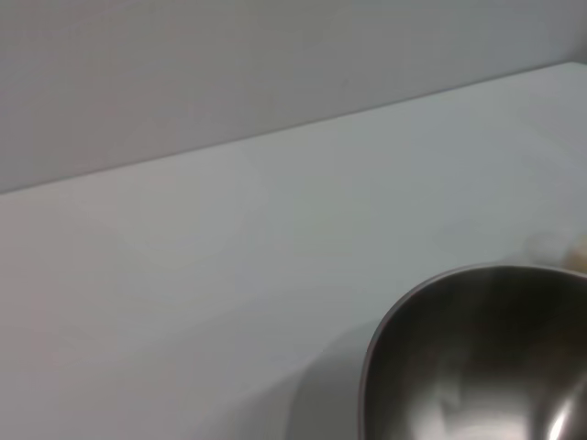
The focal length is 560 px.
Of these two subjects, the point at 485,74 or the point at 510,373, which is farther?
the point at 485,74

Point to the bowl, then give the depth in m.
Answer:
[476, 368], 0.311 m

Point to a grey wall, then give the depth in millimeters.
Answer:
(275, 64), 478 millimeters

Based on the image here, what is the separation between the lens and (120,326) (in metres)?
0.344

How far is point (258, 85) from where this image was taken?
483mm

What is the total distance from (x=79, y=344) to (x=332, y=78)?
13.06 inches

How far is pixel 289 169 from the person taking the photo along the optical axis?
49.4 centimetres

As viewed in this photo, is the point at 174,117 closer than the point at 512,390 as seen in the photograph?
No

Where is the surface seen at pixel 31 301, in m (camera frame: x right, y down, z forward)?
(-0.159, 0.049, 0.350)

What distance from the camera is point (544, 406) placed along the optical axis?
0.309 metres

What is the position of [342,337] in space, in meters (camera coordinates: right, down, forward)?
(0.036, 0.074, 0.360)

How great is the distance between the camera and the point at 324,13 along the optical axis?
47.1 centimetres

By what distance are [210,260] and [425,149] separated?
0.263 metres

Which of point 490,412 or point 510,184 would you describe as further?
point 510,184

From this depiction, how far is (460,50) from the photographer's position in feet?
2.022

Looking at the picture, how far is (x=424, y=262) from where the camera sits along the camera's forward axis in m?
0.425

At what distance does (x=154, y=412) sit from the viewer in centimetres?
30.5

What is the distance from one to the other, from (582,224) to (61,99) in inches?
17.12

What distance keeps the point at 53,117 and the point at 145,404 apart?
0.702 ft
